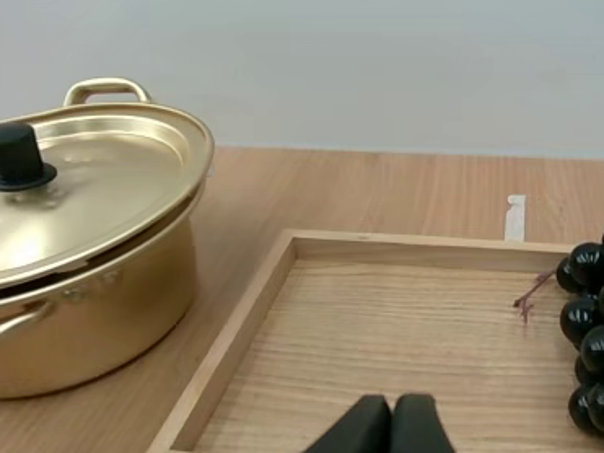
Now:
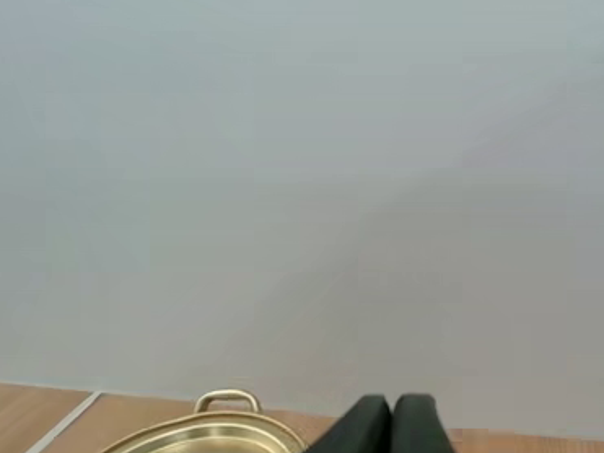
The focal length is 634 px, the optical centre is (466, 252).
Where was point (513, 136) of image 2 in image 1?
out of view
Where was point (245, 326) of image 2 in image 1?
[135, 29]
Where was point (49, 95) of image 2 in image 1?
out of view
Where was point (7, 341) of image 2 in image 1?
out of view
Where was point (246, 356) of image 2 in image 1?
[144, 72]
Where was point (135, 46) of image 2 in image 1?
out of view
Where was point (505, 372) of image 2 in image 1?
[470, 72]
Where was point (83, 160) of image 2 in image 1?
out of view
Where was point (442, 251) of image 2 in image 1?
out of view
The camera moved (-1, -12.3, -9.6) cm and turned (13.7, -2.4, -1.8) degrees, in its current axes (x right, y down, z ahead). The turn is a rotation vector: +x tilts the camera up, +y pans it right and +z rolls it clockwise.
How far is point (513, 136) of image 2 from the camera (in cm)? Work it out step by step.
In image 1: out of view, so can't triangulate
Depth ~ 47.6 cm
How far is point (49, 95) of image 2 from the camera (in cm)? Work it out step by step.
In image 1: out of view, so can't triangulate
Depth ~ 51.4 cm
